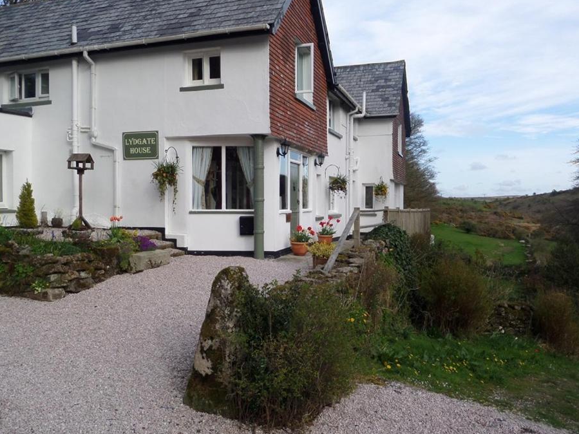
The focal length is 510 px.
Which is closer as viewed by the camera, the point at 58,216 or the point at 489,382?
the point at 489,382

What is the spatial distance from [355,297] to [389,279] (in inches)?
61.3

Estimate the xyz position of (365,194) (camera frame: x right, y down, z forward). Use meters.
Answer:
(3.52, -1.03, 23.52)

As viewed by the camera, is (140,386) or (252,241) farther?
(252,241)

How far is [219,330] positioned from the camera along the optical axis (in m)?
4.40

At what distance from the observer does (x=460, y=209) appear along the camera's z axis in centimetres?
4979

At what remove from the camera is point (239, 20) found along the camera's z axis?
36.8 ft

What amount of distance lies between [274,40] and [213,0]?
2.07 m

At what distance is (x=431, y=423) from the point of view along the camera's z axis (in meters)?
4.73

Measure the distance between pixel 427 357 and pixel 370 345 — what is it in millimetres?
1125

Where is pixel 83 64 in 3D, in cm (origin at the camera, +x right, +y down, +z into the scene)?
(-511, -378, 1253)

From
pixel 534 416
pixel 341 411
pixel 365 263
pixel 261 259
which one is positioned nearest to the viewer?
pixel 341 411

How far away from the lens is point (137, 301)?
25.1 ft

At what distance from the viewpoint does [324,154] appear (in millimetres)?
16006

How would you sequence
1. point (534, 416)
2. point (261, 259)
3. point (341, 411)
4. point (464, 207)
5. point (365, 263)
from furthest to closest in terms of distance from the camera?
point (464, 207)
point (261, 259)
point (365, 263)
point (534, 416)
point (341, 411)

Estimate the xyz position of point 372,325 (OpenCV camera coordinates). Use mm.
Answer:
(1312, 1714, 8035)

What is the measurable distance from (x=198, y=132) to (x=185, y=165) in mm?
818

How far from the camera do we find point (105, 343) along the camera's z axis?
5846 millimetres

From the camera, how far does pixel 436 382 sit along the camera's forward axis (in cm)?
643

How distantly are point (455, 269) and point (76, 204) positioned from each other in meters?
9.08

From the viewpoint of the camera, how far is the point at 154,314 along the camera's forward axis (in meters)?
6.99

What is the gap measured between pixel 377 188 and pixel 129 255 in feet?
49.7

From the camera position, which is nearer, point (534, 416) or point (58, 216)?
point (534, 416)
